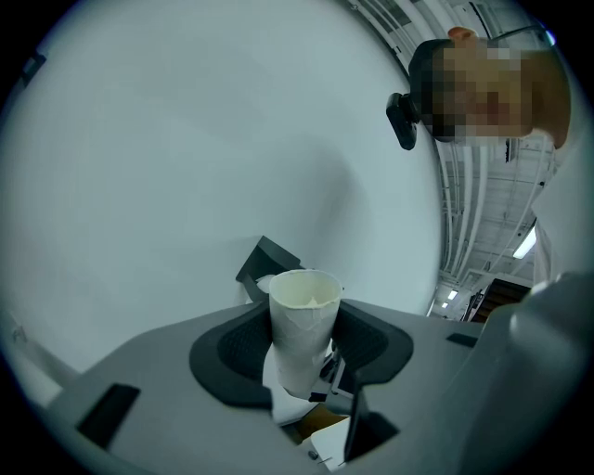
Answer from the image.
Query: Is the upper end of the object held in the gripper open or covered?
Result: Its upper end is open.
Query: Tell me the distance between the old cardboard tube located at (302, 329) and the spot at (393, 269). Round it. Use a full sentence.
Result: The distance of the old cardboard tube located at (302, 329) from the spot at (393, 269) is about 71 cm.
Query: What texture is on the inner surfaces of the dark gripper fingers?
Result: A fine ridged or dotted texture
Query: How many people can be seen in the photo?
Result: There is one person visible.
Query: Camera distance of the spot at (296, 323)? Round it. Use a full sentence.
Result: The spot at (296, 323) sits 8 cm from the camera.
